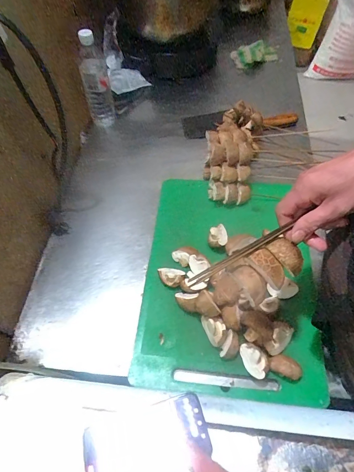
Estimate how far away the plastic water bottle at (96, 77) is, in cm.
81.7
